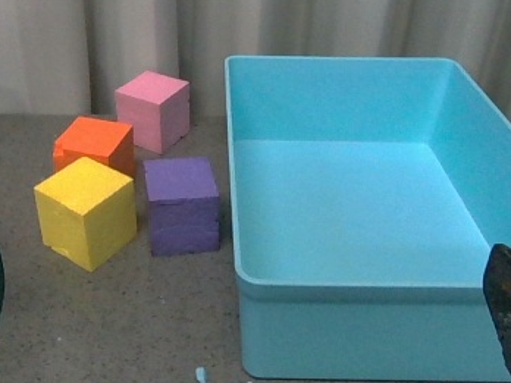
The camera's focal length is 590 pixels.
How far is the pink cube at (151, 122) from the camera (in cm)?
68.8
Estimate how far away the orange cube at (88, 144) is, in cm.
56.0
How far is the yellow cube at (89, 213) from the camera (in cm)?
49.9
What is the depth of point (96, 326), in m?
0.438
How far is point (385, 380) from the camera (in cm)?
39.4
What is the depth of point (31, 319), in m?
0.444
